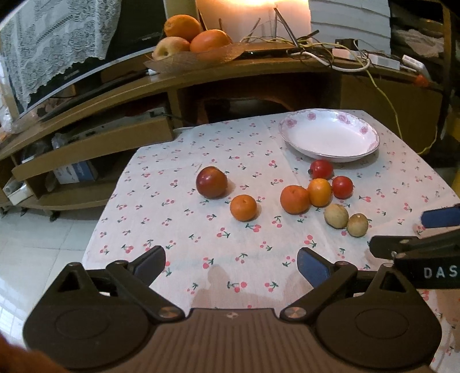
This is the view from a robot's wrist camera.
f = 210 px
Please tell me the depth of the orange fruit near <294, 198> as seen from the camera. A rough figure will do. -> 9 inches.
Determine whether the brown fruit near <211, 180> is wider than 0.8 inches. True or false? -> True.
Pick the nearer of the white floral plate and the red tomato near <342, 185>. -> The red tomato.
What's the distance from my viewpoint to the brown fruit near <211, 180>? A rough figure will do. -> 11 inches.
Using depth, how far is the red tomato near <342, 185> from the orange fruit near <294, 198>? A rough figure will do. -> 3 inches.
